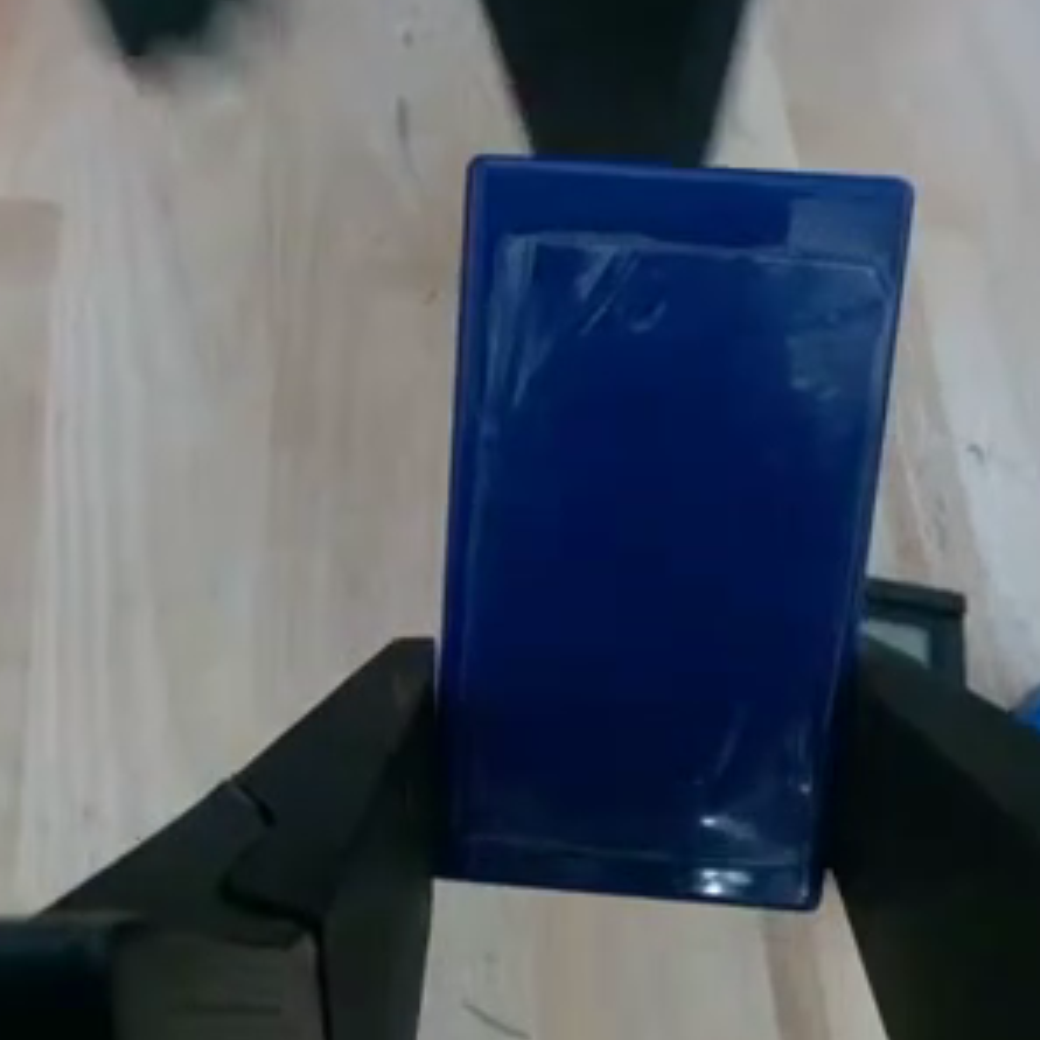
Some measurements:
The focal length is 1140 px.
So how far away from us is the blue flat rectangle in this picture? (in inches) 3.4 inches
How big is the blue flat rectangle along its longest side? (in inches) 2.3 inches
teleop here, will the blue flat rectangle fit between the pads at 0.8 inches open? No
